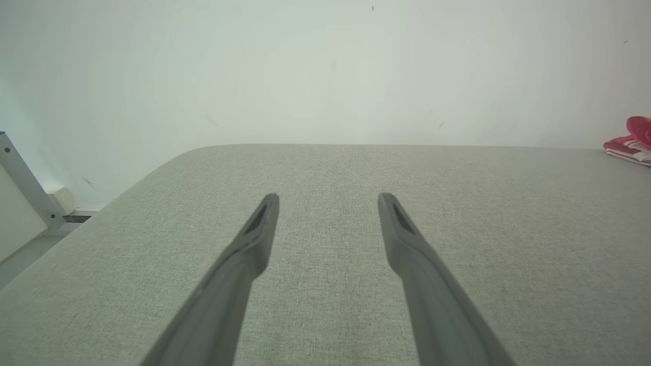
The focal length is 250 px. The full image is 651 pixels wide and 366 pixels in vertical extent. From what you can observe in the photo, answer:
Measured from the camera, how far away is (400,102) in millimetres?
612

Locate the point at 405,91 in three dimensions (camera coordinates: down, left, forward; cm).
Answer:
(-25.2, -19.3, 59.8)

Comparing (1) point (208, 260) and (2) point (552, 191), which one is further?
(2) point (552, 191)

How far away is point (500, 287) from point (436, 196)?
13.1cm

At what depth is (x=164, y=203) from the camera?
343 millimetres

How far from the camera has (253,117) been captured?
64.8 cm

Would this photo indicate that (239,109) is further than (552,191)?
Yes

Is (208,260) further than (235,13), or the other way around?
(235,13)

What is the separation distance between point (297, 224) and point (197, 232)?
119mm

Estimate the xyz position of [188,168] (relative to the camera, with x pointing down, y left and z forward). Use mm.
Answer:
(-48, 251, 443)

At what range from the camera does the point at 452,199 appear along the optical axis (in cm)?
31.0

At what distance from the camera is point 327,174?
374 mm

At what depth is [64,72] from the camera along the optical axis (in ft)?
1.97

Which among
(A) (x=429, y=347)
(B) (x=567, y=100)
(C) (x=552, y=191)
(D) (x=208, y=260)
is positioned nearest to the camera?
(A) (x=429, y=347)

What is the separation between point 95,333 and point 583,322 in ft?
1.32

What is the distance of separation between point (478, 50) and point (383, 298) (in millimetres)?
610

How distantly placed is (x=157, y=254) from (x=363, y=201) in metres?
0.24

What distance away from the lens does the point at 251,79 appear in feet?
1.97

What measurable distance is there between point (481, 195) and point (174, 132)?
74.2 centimetres

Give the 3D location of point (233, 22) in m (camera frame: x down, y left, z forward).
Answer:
(-0.387, 0.210, 0.540)

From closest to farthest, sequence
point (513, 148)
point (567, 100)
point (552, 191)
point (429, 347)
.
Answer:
point (429, 347), point (552, 191), point (513, 148), point (567, 100)

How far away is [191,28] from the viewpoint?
54.7 centimetres

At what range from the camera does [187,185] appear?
15.08 inches
